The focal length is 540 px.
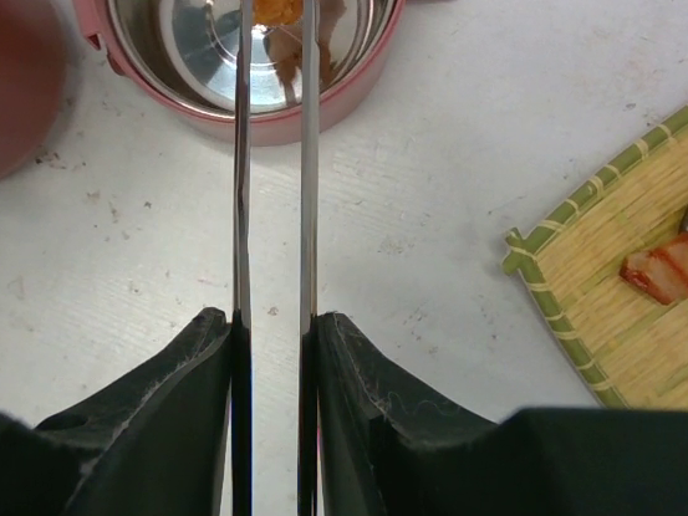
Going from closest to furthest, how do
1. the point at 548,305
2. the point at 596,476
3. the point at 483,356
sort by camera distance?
1. the point at 596,476
2. the point at 548,305
3. the point at 483,356

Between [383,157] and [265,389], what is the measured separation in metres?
0.147

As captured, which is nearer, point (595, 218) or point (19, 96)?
point (19, 96)

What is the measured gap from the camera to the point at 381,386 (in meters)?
0.092

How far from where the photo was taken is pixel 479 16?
0.299 meters

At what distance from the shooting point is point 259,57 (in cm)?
29.3

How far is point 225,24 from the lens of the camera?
29.3 centimetres

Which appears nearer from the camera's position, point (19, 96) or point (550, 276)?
point (19, 96)

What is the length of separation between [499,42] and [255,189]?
0.154 meters

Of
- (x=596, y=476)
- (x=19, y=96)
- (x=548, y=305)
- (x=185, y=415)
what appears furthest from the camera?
(x=548, y=305)

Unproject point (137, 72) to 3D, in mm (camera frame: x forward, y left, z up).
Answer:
(237, 94, 85)

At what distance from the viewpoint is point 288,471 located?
12.20 inches

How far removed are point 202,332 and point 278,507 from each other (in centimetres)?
23.5

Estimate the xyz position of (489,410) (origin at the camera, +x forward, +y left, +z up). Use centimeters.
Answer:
(31.1, -8.0, -8.5)

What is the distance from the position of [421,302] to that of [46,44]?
23.9 centimetres

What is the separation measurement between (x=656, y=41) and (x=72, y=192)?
331mm

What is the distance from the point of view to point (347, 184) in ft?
0.992

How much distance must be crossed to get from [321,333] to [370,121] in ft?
0.670

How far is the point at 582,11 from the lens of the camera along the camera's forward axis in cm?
30.0

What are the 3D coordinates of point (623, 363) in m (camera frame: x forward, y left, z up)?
(0.302, -0.147, -0.056)

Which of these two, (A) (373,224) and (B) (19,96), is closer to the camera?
(B) (19,96)

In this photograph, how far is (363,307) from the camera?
1.005ft

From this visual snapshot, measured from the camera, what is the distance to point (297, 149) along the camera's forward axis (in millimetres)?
301
